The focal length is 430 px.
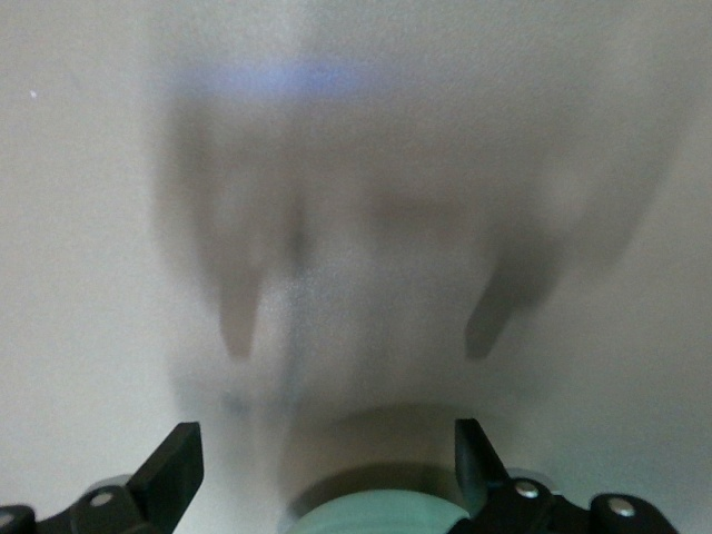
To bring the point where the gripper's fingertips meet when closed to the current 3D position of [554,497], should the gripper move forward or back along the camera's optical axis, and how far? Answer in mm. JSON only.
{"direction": "back", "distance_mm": 62}

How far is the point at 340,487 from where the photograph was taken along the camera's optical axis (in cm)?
20.6

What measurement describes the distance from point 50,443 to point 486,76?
0.234 metres

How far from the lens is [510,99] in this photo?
12.4 centimetres

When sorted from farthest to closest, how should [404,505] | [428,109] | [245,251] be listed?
[404,505]
[245,251]
[428,109]

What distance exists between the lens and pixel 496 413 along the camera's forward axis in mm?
184

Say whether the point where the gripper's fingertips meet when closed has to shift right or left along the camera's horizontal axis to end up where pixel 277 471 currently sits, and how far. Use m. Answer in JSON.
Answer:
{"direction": "left", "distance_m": 0.027}

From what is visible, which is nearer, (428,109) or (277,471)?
(428,109)

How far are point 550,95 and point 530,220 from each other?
39mm

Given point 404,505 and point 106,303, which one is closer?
point 106,303

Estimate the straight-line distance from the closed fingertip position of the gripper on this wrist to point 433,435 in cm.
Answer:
5.3

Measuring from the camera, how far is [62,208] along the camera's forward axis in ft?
0.461

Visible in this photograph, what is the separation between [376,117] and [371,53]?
0.056ft

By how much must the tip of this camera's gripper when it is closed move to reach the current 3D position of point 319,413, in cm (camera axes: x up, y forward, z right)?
(-0.2, 2.0, -0.6)

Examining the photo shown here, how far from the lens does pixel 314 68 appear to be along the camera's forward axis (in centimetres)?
12.1

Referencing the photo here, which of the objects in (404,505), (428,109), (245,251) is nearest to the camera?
(428,109)

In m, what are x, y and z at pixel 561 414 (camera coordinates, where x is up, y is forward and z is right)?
(-0.063, 0.184, 0.087)

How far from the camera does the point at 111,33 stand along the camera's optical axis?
11.6cm

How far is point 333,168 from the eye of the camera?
0.134 metres

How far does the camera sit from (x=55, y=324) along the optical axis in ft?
0.535

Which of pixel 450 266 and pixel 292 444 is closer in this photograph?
pixel 450 266

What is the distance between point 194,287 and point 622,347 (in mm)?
165

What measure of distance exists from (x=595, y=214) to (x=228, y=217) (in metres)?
0.121

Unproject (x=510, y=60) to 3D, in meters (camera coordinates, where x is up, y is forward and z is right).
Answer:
(0.058, 0.119, 0.042)

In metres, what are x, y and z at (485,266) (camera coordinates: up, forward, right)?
(0.001, 0.150, 0.044)

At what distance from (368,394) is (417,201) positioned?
3.34 inches

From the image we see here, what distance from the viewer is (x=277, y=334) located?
6.48 inches
